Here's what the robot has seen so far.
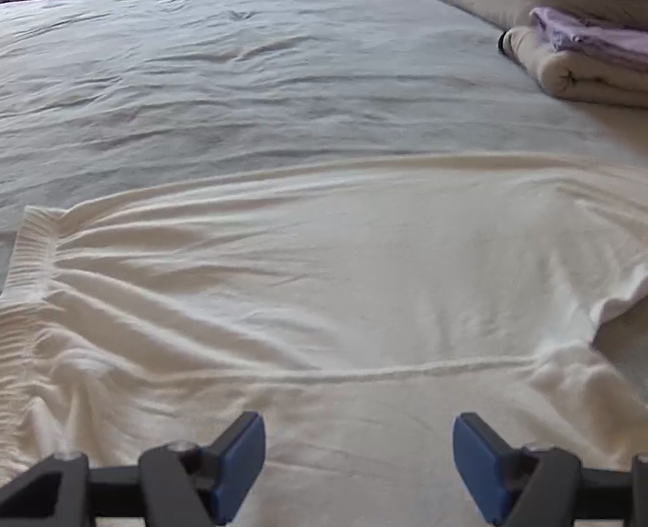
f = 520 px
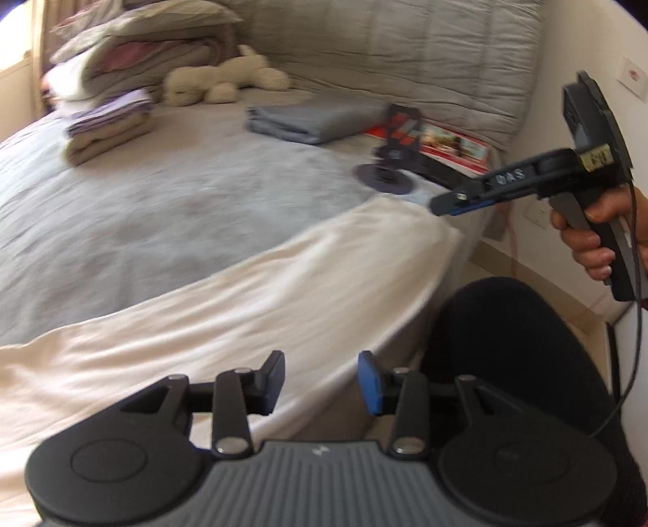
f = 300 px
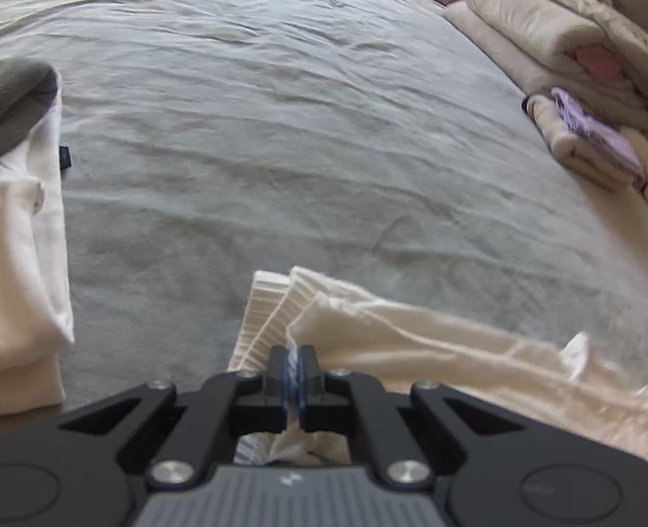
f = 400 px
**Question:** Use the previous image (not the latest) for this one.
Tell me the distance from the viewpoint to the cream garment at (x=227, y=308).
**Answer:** Approximately 202 mm.

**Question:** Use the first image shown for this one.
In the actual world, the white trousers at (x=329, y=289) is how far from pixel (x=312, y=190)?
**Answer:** Approximately 92 mm.

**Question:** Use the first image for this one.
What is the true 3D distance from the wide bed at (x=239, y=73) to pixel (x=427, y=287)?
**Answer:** Approximately 376 mm.

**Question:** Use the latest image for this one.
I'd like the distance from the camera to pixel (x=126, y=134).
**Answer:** Approximately 241 mm.

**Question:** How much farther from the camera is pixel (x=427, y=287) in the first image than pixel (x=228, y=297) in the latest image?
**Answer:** 50 mm.

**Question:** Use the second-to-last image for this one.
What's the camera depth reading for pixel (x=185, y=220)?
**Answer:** Approximately 278 mm.

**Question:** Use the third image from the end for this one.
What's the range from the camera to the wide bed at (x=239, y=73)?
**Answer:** Approximately 521 mm.

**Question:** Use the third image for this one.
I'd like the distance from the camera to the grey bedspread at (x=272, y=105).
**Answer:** Approximately 326 mm.

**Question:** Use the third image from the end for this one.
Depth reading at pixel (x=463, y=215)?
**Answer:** Approximately 300 mm.

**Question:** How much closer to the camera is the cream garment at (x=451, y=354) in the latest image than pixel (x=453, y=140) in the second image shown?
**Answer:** 290 mm.

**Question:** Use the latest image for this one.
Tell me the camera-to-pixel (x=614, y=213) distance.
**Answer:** Approximately 528 mm.

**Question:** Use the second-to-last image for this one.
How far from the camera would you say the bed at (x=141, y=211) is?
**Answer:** Approximately 286 mm.

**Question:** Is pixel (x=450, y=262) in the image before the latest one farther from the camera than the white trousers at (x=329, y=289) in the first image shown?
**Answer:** Yes.

